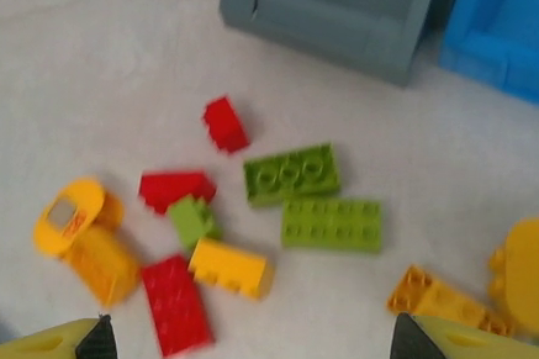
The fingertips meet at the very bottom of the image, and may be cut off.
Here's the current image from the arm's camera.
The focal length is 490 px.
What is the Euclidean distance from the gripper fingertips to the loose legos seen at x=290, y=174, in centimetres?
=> roughly 25 cm
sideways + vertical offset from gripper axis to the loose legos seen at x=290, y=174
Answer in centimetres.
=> right 3 cm, down 9 cm
